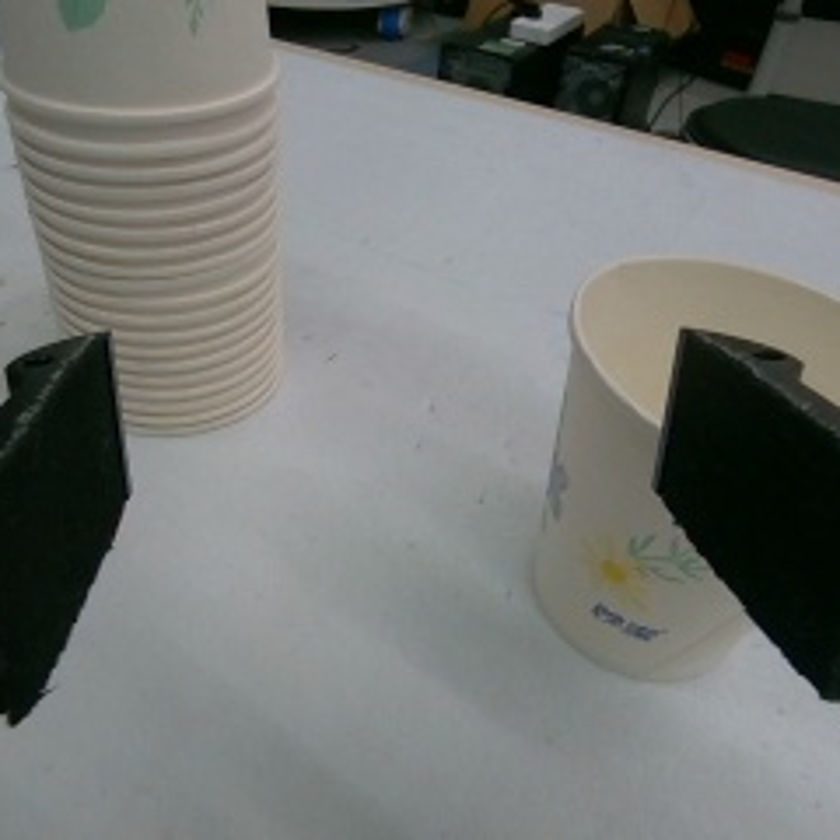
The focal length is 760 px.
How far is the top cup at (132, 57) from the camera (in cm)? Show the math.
Physical size ≈ 6.5 cm
Edge pixels: (1, 57), (271, 57)
Apparent size = 271 - 1 = 270 px
Depth = focal length · physical size / apparent size = 760 · 6.5 / 270 = 18.3 cm
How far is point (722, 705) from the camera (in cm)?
18.0
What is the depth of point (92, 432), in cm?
9.8
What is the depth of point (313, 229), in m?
0.35
